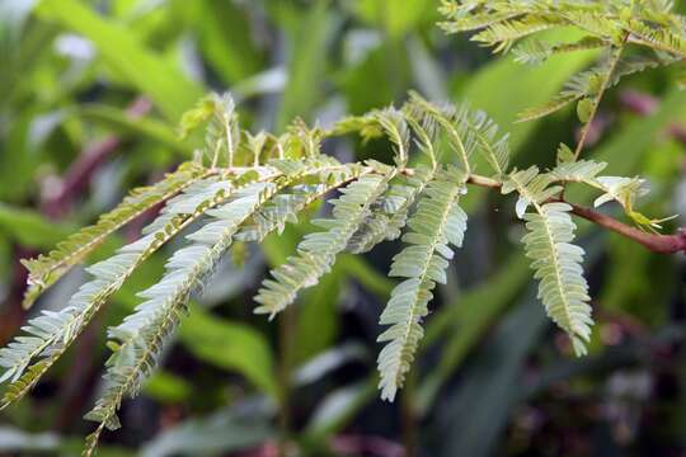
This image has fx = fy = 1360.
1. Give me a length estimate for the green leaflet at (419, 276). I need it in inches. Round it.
3 in.
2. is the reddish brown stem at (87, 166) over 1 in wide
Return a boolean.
False
